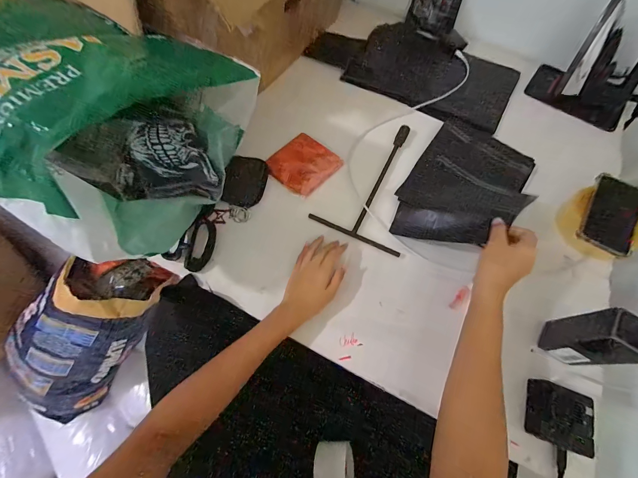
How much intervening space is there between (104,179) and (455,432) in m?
0.57

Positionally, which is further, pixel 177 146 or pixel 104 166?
pixel 177 146

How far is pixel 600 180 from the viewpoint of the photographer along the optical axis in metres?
0.54

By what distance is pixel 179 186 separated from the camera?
0.45 metres

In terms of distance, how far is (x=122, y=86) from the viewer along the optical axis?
1.301 feet

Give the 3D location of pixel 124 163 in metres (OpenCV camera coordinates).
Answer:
(-0.297, -0.116, 0.440)

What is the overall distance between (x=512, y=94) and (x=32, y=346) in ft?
4.55

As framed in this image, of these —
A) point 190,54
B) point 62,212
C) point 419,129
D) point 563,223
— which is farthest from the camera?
point 419,129

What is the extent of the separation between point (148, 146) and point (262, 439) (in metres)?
0.49

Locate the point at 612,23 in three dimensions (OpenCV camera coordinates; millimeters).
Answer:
(594, -436, 583)

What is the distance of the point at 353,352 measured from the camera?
0.45 m

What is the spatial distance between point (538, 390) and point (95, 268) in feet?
3.24

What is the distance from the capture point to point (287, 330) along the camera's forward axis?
427 millimetres

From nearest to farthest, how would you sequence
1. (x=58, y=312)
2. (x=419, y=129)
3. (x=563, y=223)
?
(x=563, y=223)
(x=419, y=129)
(x=58, y=312)

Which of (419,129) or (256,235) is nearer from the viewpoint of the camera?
(256,235)

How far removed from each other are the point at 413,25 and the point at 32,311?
129.3 centimetres

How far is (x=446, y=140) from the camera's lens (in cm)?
64.0

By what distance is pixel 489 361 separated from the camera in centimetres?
34.4

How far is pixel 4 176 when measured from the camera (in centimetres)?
30.2

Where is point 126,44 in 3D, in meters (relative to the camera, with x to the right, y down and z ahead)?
(-0.254, -0.257, 0.379)

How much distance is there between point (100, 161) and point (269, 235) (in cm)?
27.8

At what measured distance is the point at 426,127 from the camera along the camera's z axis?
25.12 inches

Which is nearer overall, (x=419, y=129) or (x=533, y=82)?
(x=419, y=129)
